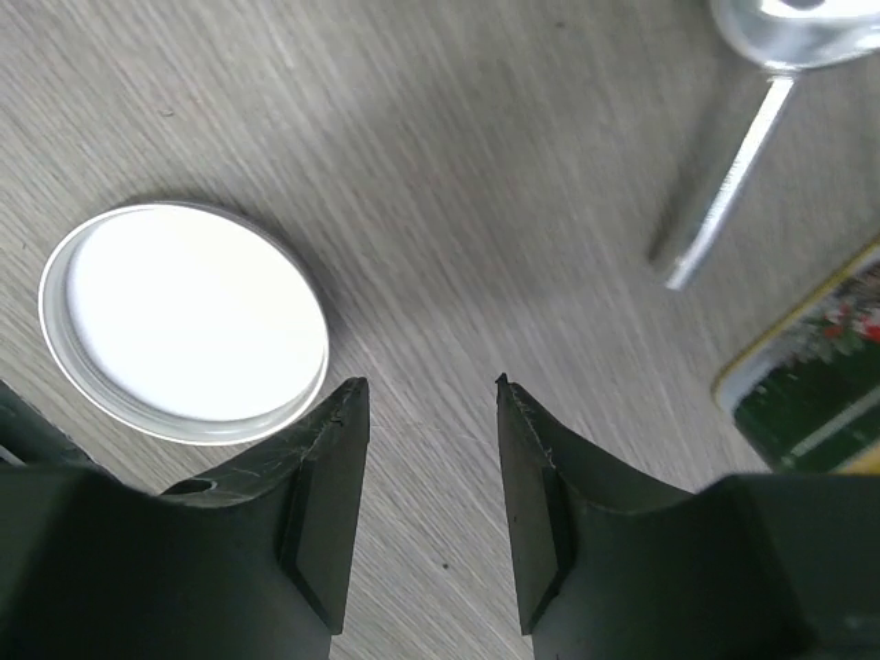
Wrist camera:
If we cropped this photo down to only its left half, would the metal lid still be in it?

Yes.

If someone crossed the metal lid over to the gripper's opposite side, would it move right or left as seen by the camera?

Right.

